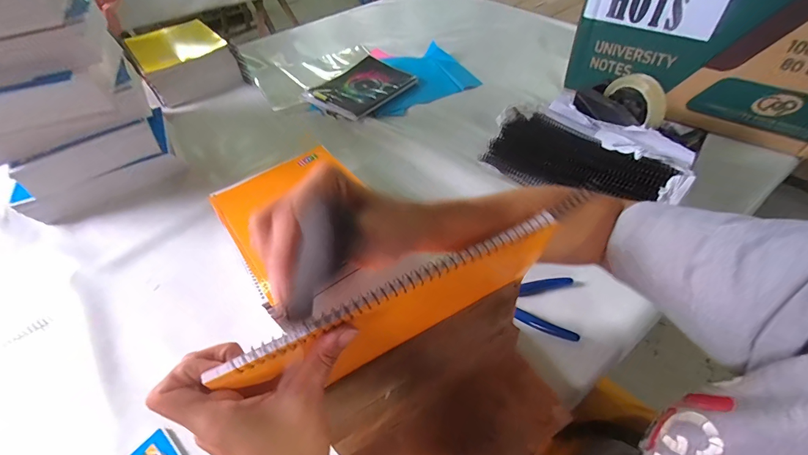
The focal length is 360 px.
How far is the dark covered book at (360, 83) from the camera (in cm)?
82.4
